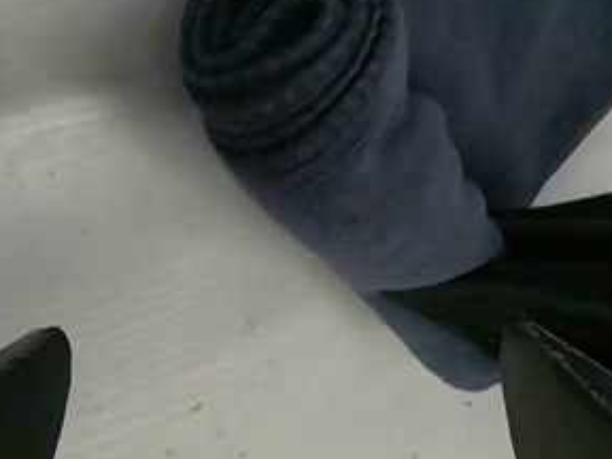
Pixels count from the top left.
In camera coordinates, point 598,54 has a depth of 28.2 cm.
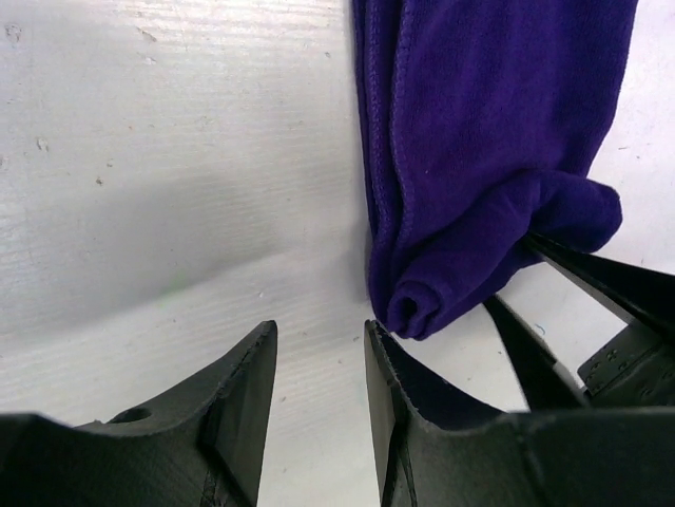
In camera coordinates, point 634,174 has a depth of 30.5 cm.
